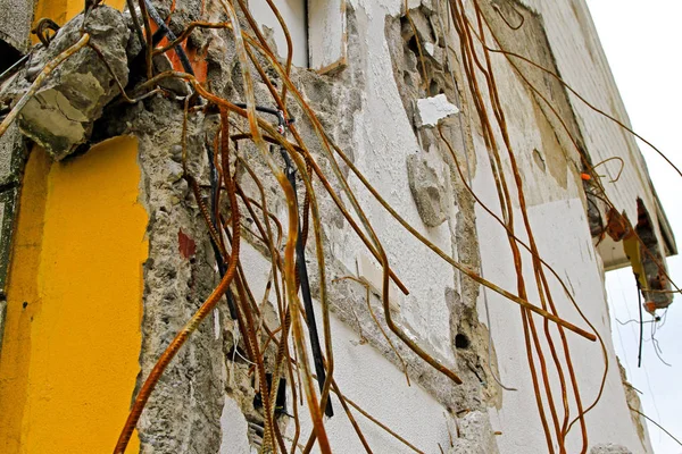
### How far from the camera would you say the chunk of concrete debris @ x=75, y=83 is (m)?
It's roughly 3.37 meters from the lens.

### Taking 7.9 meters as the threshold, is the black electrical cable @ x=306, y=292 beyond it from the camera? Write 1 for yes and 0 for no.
0

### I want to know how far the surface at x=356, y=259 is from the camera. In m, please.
The camera is 4.38 meters from the surface at x=356, y=259.

